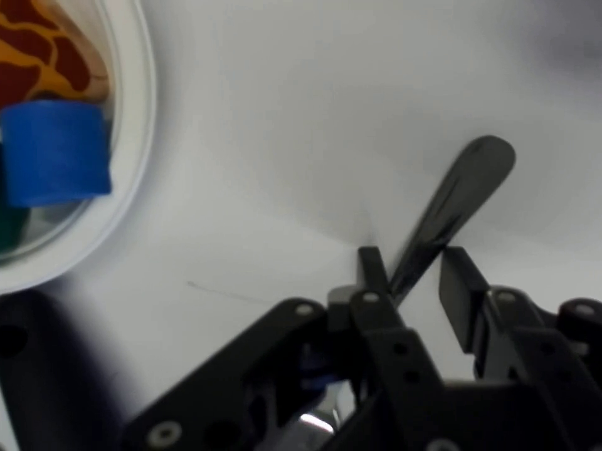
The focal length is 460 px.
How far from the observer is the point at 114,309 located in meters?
0.189

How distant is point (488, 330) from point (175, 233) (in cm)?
11.7

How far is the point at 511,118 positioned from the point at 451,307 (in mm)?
71

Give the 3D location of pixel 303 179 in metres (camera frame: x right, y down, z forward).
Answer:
(0.001, -0.017, 0.172)

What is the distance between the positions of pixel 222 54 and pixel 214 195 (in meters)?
0.050

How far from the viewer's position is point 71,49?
149 mm

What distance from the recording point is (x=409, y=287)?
0.177 meters

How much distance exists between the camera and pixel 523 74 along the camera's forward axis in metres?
0.157

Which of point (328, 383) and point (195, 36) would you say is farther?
point (195, 36)

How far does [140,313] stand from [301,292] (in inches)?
2.57

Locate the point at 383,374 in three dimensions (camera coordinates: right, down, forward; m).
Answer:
(0.016, 0.029, 0.088)

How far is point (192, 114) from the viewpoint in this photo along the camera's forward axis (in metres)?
0.169

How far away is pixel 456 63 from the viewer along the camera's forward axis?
158mm

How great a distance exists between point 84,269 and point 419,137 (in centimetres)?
13.8

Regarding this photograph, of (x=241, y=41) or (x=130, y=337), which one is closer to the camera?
(x=241, y=41)

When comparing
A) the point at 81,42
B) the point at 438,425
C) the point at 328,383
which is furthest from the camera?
the point at 81,42

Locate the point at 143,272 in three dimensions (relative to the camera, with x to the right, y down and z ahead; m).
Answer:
(-0.062, 0.019, 0.185)

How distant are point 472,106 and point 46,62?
0.463 ft

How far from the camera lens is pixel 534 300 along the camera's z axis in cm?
17.8

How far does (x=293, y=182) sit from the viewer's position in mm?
172

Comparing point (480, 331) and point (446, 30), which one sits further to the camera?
point (446, 30)

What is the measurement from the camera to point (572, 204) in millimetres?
168

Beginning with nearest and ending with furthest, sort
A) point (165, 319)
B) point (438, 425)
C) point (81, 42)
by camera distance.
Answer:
point (438, 425), point (81, 42), point (165, 319)
